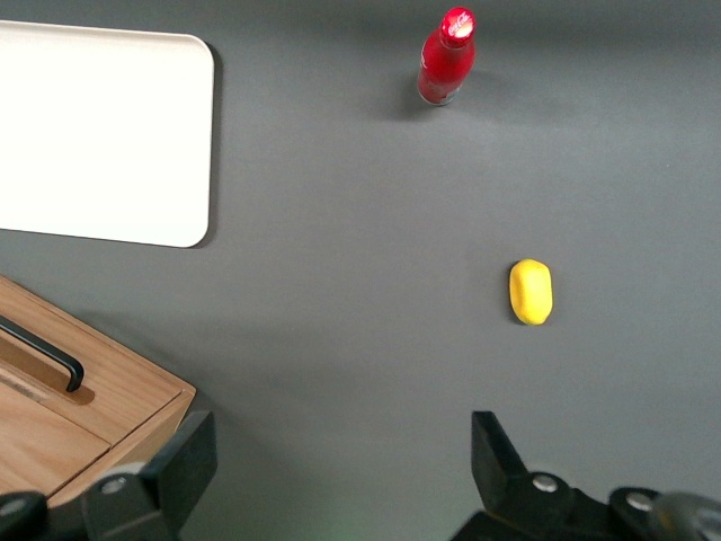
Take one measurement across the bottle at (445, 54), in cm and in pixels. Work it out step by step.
Physical span ~ 5.0 cm
Opposite edges: (423, 50), (474, 61)
Span in the image = sqrt((474 - 423)**2 + (61 - 50)**2) = 52 px
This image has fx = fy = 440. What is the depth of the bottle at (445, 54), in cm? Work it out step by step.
Distance = focal length * physical span / span in the image = 440 * 5.0 / 52 = 42.3 cm
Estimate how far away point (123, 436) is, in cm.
44.2
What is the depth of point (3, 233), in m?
0.59
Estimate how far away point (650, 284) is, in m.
0.55
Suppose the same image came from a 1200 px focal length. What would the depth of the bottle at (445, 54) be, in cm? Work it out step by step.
Distance = focal length * physical span / span in the image = 1200 * 5.0 / 52 = 115.4 cm
